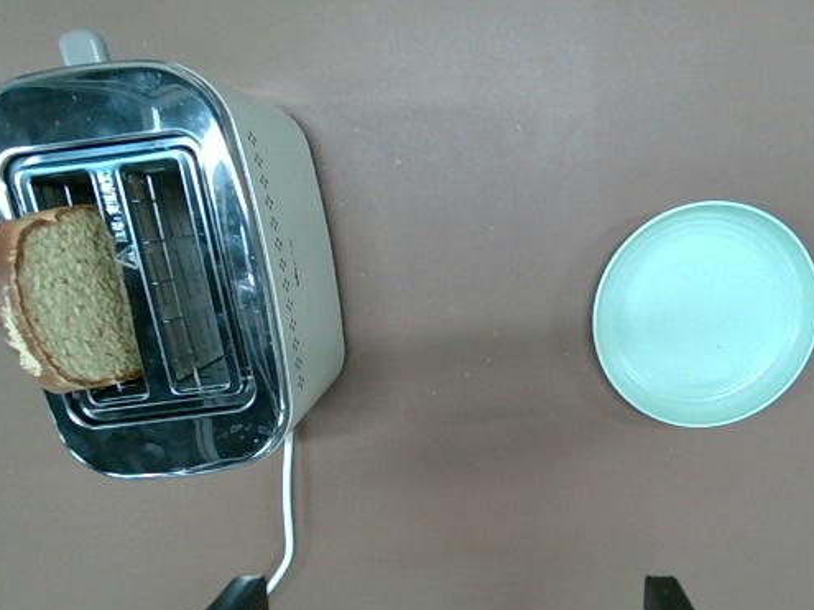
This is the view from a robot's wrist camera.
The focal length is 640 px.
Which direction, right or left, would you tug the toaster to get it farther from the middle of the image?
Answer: left
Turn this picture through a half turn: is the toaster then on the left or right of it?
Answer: right
